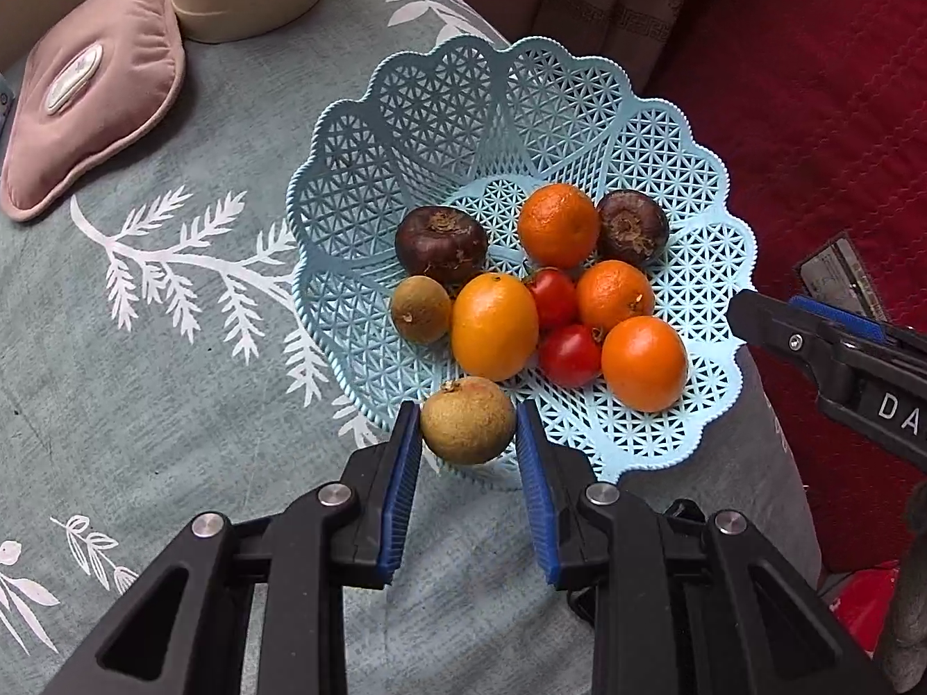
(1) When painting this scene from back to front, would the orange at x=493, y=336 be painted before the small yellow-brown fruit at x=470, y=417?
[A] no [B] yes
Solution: [B]
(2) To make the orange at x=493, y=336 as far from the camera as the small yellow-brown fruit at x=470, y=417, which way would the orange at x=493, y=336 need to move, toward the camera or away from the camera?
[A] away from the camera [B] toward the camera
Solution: [B]
